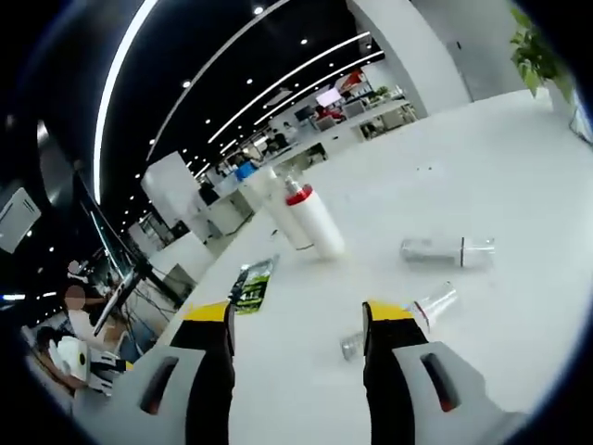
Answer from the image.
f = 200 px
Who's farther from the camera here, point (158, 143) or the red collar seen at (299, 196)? point (158, 143)
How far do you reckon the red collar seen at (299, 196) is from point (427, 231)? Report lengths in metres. 0.20
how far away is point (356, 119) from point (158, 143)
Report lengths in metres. 4.20
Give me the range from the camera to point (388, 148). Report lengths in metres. 0.64
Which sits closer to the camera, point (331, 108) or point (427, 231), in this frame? point (427, 231)
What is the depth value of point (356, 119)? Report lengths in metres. 2.49
